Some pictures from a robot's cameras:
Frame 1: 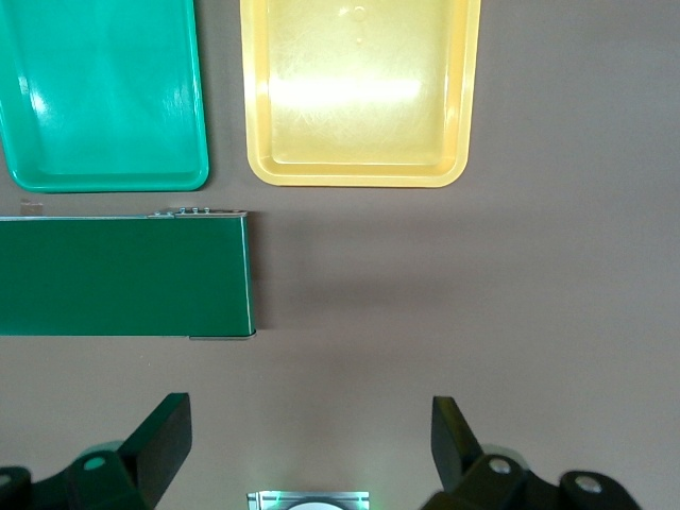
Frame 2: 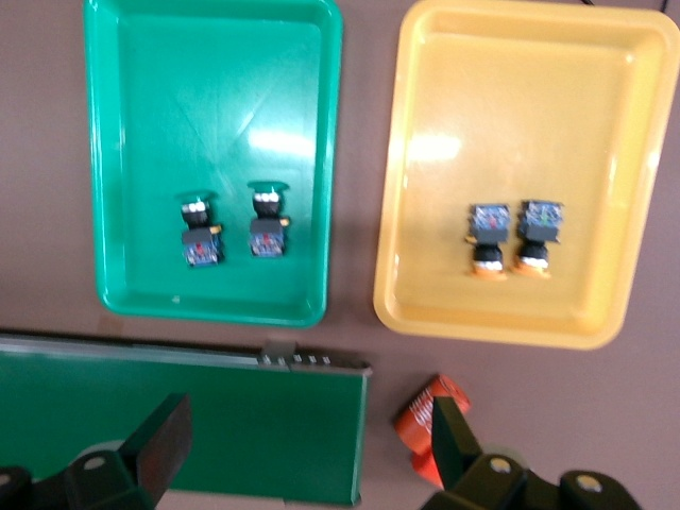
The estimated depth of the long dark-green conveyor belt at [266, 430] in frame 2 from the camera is 16.7 inches.
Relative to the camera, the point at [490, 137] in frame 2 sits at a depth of 16.9 inches.
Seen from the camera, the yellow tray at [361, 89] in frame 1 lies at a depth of 19.5 inches.
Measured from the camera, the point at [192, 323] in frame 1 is 20.1 inches away.
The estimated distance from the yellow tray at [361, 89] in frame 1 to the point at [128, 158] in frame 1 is 12.2 inches.
